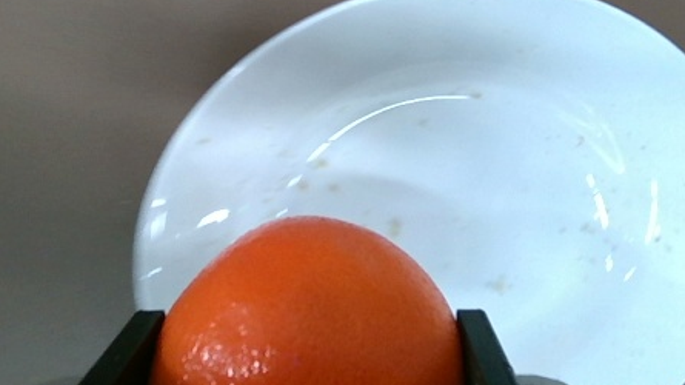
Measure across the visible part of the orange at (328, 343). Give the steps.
Physical span ~ 6.8 cm
Endpoints: (159, 343), (457, 343)
Apparent span = 457 - 159 = 298 px
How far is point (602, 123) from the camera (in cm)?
21.6
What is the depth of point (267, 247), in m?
0.14
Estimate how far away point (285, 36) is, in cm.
18.5
